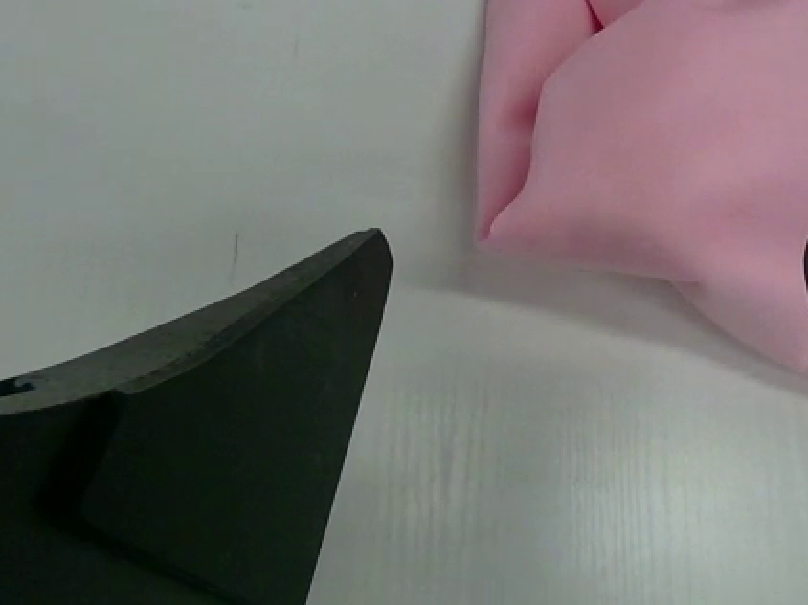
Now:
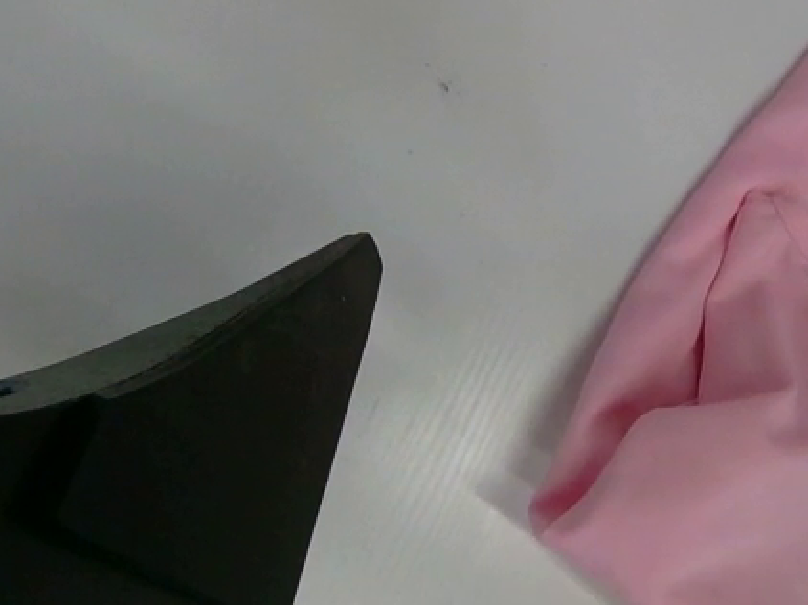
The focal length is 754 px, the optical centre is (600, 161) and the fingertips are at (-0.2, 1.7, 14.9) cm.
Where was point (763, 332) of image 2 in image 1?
out of view
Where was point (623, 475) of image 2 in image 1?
[552, 121]
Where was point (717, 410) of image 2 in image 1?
[628, 18]
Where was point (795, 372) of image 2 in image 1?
out of view
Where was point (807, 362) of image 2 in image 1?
out of view
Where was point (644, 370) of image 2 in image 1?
[538, 51]
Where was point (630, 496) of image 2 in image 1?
[571, 132]
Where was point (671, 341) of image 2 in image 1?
[558, 22]
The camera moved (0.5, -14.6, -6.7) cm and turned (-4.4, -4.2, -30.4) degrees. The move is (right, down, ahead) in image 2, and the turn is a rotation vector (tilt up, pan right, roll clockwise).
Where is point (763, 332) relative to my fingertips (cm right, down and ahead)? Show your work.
Match in image 1: out of view, so can't triangulate
Depth ≈ 33.4 cm
Right of the camera = (x - centre x) · depth / focal length = (763 - 600) · 33.4 / 754 = 7.2 cm
Down from the camera = (y - centre y) · depth / focal length = (332 - 161) · 33.4 / 754 = 7.6 cm
Offset = (right, down, depth) - fingertips = (7.2, 7.6, 33.4) - (-0.2, 1.7, 14.9) = (7.4, 5.9, 18.5) cm
Between the fingers? no
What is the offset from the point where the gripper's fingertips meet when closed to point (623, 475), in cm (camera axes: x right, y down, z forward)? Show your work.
Match in image 1: (552, 121)
Lens distortion: small
Corrected for the turn = (552, 121) rotated by (4.4, 4.2, 30.4) degrees = (647, 61)
Shift in y = 61 - 475 = -414 px
Pixels from centre = 61 - 161 = -100 px
Depth = (focal length · move down - pixels from centre · move ahead) / shift = (754 · (-14.6) - (-100) · (-6.7)) / (-414) = (-11008.4 - 670) / (-414) = -11678.4 / (-414) = 28.2 cm
Right of the camera = (x - centre x) · depth / focal length = (623 - 600) · 28.2 / 754 = 0.9 cm
Down from the camera = (y - centre y) · depth / focal length = (475 - 161) · 28.2 / 754 = 11.7 cm
Offset = (right, down, depth) - fingertips = (0.9, 11.7, 28.2) - (-0.2, 1.7, 14.9) = (1.1, 10.0, 13.3) cm
Between the fingers? no
